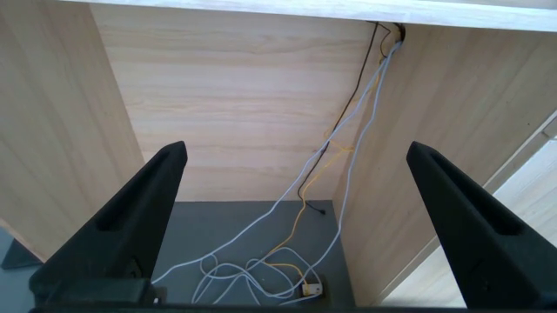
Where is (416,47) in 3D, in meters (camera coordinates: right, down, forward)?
(0.319, -0.270, 0.657)

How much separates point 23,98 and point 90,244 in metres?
0.58

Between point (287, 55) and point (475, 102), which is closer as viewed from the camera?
point (475, 102)

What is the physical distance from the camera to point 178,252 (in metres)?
1.05

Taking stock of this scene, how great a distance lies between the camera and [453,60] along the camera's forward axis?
0.55m

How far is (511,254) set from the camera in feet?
0.25

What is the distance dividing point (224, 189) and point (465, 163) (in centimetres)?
84.6

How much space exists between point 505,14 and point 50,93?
70.6 centimetres

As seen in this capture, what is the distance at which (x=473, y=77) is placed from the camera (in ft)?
1.65

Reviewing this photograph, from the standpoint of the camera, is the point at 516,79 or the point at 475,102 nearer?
the point at 516,79

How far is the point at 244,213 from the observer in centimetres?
115.1

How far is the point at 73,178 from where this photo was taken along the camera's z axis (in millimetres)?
626

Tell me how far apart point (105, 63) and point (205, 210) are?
0.63m

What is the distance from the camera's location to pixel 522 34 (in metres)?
0.42

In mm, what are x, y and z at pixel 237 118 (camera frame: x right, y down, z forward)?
(-130, -144, 909)

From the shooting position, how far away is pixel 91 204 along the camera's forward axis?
69.7 centimetres

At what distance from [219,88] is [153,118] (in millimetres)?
238

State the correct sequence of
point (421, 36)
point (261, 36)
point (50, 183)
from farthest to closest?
point (261, 36), point (421, 36), point (50, 183)

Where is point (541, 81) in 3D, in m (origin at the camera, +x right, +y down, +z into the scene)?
(0.362, -0.115, 0.392)

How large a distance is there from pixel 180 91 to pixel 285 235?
0.64 meters

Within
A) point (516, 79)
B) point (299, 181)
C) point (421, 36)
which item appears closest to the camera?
point (516, 79)

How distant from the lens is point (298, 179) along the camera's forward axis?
1141mm

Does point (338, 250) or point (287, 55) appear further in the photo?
point (338, 250)
